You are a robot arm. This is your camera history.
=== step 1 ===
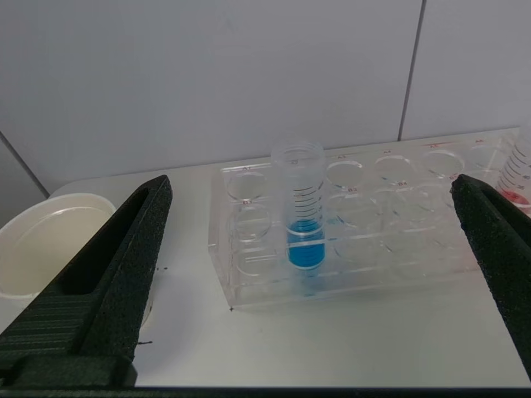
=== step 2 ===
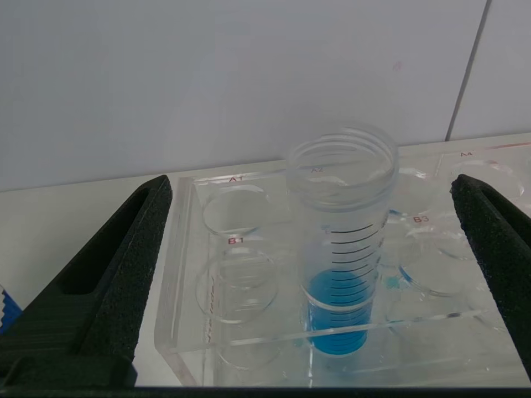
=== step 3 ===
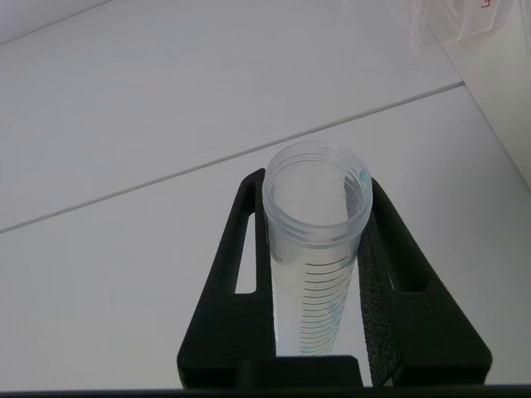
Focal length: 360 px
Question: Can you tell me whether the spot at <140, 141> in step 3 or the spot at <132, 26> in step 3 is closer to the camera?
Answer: spot at <140, 141> in step 3

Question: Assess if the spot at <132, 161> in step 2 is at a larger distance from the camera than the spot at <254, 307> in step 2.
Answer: Yes.

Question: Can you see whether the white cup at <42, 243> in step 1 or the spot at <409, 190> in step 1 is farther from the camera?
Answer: spot at <409, 190> in step 1

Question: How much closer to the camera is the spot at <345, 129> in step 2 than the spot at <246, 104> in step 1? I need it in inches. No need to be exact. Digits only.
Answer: 3

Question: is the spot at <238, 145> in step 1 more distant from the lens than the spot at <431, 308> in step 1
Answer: Yes.

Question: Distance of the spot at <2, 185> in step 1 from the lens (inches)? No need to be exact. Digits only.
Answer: 17

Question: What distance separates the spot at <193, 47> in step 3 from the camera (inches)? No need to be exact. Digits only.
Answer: 21

